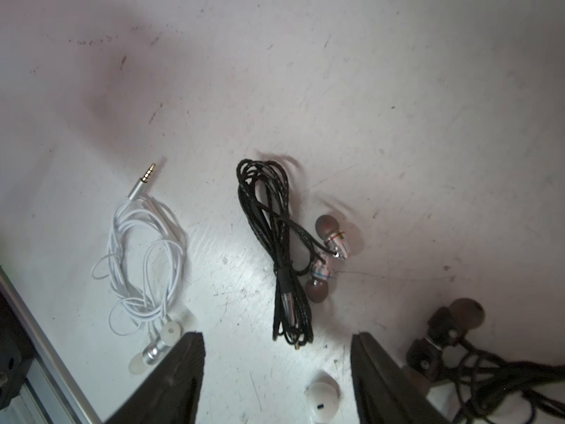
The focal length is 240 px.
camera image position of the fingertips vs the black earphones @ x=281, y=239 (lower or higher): lower
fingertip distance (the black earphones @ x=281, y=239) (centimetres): 5.0
